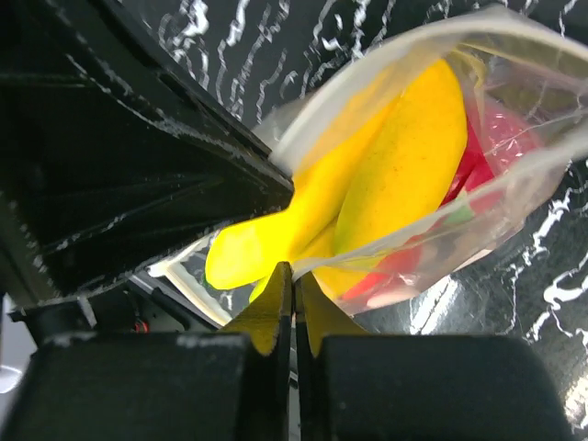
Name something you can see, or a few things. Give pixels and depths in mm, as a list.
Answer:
- bananas (395, 175): 165 mm

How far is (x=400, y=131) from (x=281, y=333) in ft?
0.402

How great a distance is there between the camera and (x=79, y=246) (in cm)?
9.3

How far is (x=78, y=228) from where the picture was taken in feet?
0.282

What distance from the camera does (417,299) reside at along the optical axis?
0.333m

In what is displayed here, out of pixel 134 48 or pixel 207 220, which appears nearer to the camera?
pixel 134 48

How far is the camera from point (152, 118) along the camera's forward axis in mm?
73

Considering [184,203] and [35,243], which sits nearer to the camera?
[35,243]

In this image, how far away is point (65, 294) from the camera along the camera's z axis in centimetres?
8.9

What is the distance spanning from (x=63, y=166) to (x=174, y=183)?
0.085 feet

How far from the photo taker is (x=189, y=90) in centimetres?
9.2

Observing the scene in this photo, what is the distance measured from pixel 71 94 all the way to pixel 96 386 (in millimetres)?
56

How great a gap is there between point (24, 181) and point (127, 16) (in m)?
0.042

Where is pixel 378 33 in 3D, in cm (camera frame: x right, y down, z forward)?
(7.2, -17.0, 31.8)

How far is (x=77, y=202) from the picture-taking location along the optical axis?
86 millimetres

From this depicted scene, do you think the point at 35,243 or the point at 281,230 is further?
the point at 281,230

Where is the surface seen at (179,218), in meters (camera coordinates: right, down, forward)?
(-0.036, -0.002, 0.111)

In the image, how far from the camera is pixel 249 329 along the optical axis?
0.266ft
